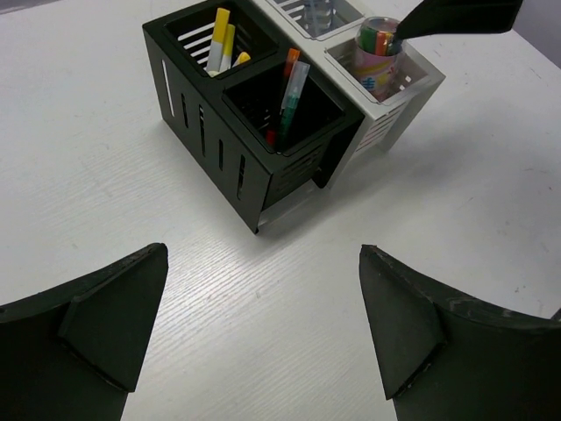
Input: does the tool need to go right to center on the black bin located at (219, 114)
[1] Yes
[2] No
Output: 2
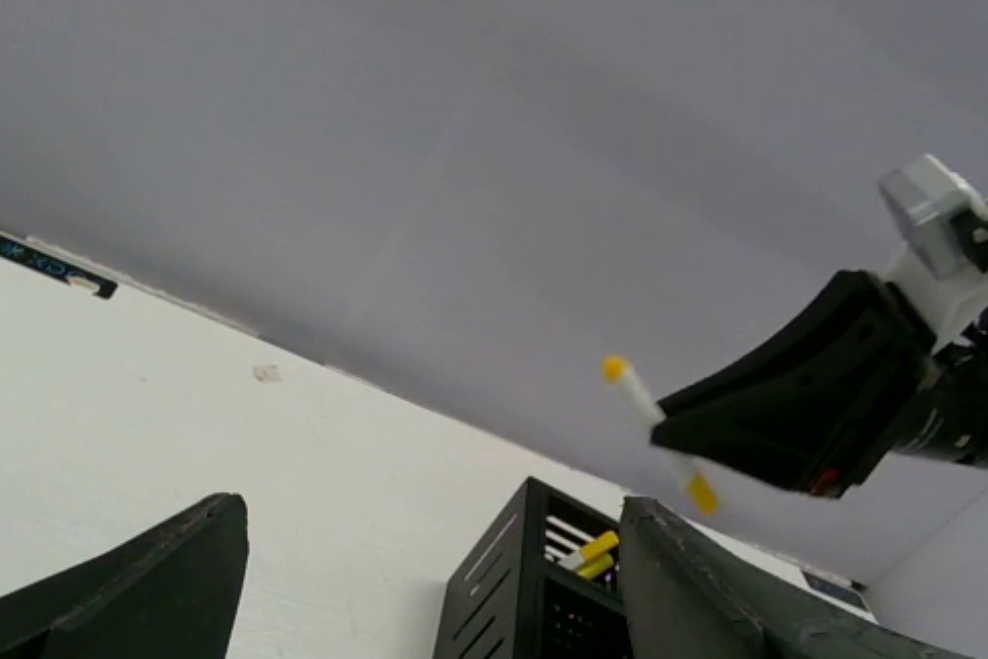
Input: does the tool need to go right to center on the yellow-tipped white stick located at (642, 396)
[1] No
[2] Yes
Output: 2
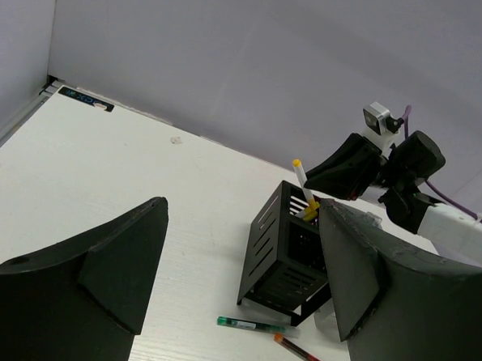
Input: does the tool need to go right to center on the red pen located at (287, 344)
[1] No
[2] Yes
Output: 2
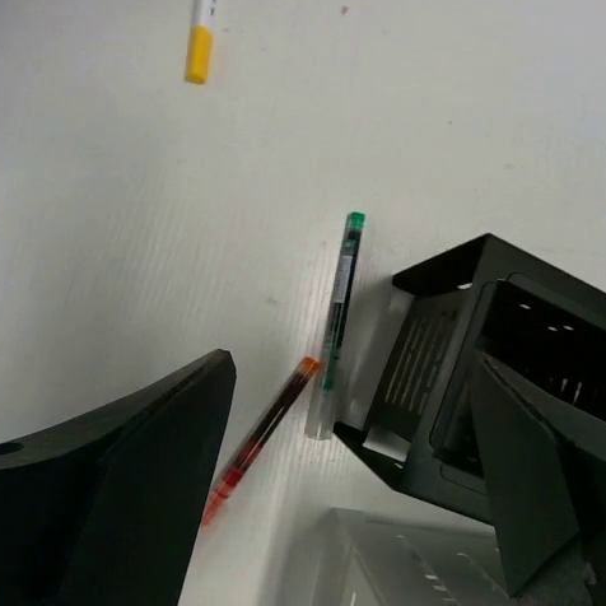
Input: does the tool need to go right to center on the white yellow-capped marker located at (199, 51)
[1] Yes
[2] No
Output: 2
